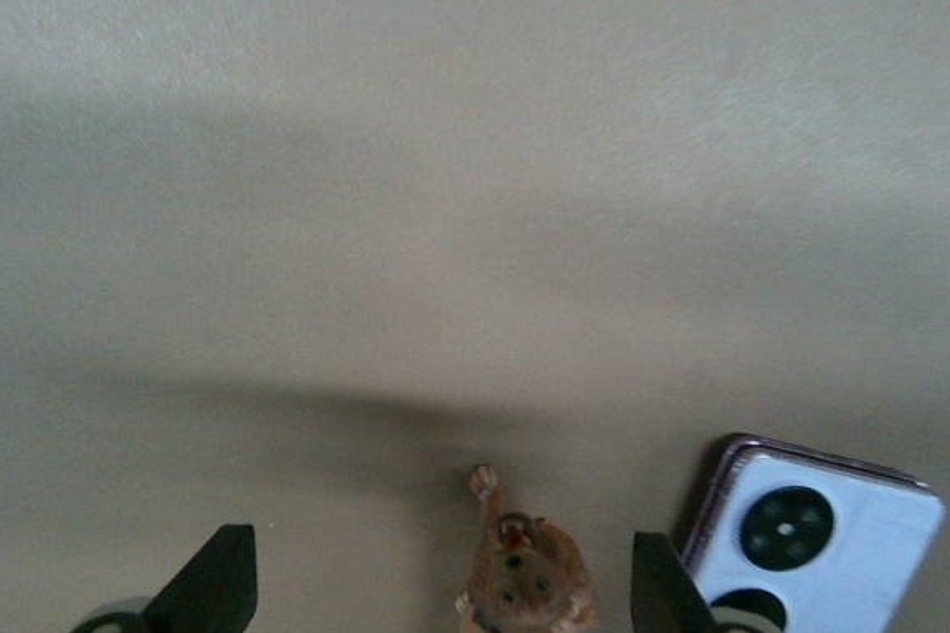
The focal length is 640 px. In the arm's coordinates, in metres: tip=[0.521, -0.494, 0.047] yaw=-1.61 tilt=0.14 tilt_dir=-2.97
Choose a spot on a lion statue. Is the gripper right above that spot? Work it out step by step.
Lion statue: pixel (517, 609)
Going straight down, the gripper lands at: (450, 479)
Offset right in the image: about 0.017 m
Offset up in the image: about -0.002 m
Image right, in the arm's axes = (cos(yaw), sin(yaw)) = (cos(-1.61), sin(-1.61)) = (-0.039, -0.999)
Image up, in the arm's axes = (-sin(yaw), cos(yaw)) = (0.999, -0.039)
Move = offset right * image right + offset up * image up = 0.017 * (-0.039, -0.999) + (-0.002) * (0.999, -0.039) = (-0.003, -0.017) m
Goal = tip + move = (0.521, -0.494) + (-0.003, -0.017) = (0.518, -0.511) m
Distance to move = sqrt((-0.003)^2 + (-0.017)^2) = 0.017 m
Lined up (within 0.02 m)? 0.017 < 0.02, so yes
